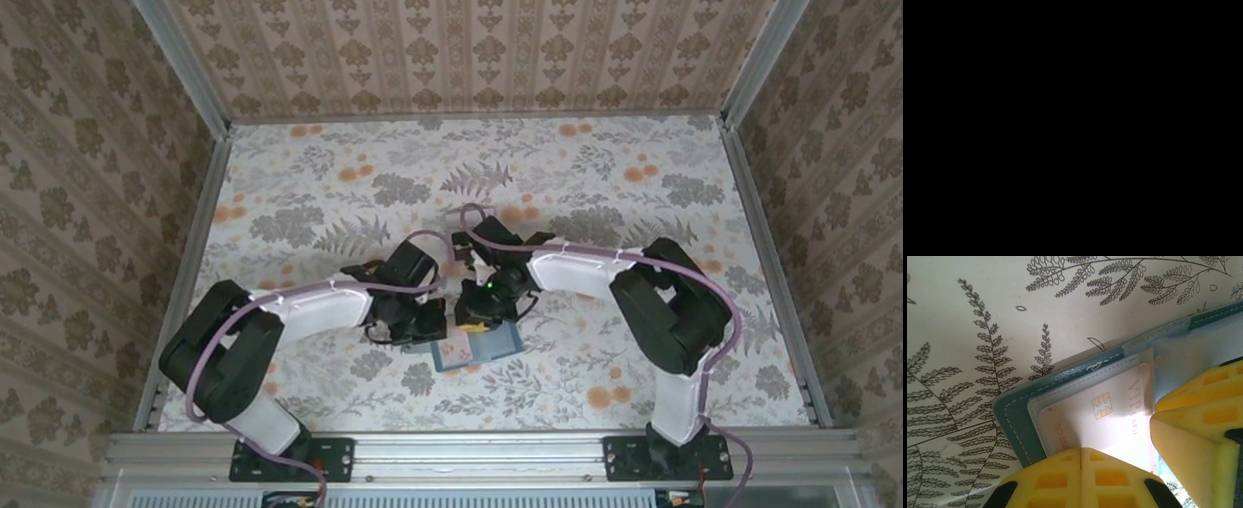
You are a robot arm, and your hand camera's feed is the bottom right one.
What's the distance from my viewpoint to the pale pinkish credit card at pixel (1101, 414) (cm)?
9.1 cm

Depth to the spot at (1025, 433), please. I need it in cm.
8.2 cm

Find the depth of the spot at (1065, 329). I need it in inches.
3.1 in

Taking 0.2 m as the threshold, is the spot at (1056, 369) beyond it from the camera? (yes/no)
no

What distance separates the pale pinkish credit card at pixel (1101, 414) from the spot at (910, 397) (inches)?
2.7 in

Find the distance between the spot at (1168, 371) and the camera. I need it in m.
0.097 m

